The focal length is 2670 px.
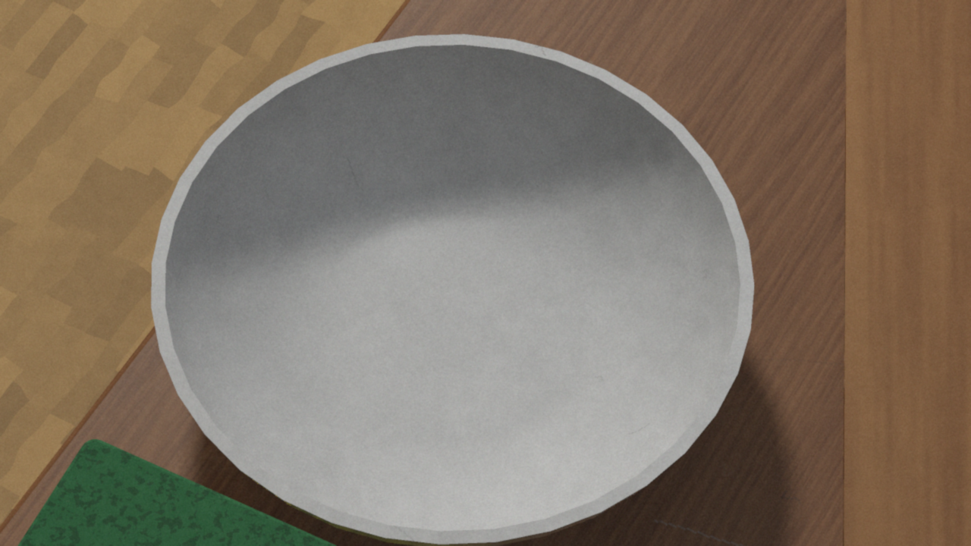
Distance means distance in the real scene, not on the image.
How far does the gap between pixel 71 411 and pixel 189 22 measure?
27.5cm

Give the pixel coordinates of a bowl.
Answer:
(452, 290)

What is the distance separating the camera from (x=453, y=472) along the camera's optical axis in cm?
58.6

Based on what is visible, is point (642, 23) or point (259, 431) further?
point (642, 23)

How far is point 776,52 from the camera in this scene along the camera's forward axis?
65.5 cm

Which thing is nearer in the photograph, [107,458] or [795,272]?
[107,458]

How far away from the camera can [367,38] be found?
161.4cm

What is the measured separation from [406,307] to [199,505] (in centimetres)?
8.4

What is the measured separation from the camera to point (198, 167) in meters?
0.595

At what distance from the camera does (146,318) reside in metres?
1.505

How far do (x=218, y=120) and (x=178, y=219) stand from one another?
99.7 cm

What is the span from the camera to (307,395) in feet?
1.955

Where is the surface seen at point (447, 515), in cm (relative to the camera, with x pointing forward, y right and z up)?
(57.2, -0.8, -5.2)

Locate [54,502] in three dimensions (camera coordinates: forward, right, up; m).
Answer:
(0.547, -0.088, -0.047)

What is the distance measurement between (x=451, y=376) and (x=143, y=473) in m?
0.081

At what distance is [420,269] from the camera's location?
24.19 inches

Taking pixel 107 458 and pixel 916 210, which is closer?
pixel 107 458

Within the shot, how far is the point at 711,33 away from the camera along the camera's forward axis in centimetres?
65.8
